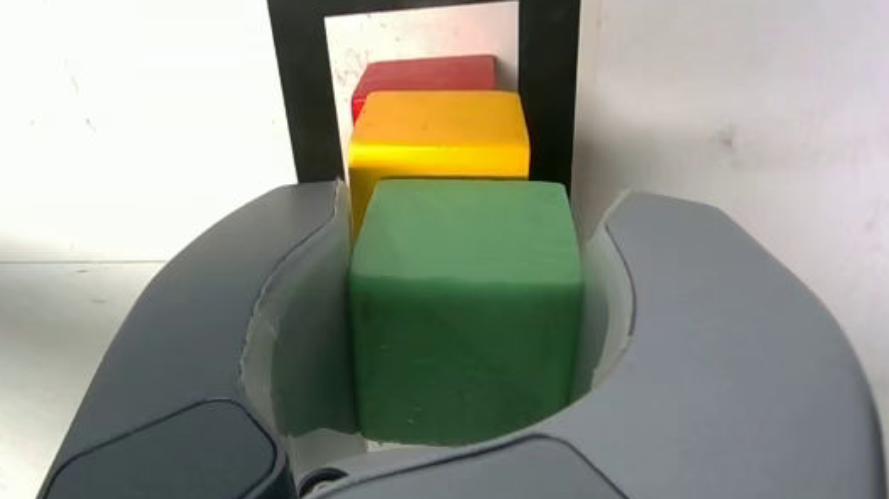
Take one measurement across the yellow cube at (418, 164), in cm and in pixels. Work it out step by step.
True size ≈ 3.9 cm
Opposite edges: (350, 164), (528, 164)
Size in pixels = 528 - 350 = 178 px
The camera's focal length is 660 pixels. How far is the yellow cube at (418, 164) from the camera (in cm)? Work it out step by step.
Depth = focal length · true size / size in pixels = 660 · 3.9 / 178 = 14.5 cm
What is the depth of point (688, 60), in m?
0.20
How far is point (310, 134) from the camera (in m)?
0.24
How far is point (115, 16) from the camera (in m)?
0.23
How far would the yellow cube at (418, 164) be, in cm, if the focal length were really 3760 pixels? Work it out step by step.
Depth = focal length · true size / size in pixels = 3760 · 3.9 / 178 = 82.4 cm
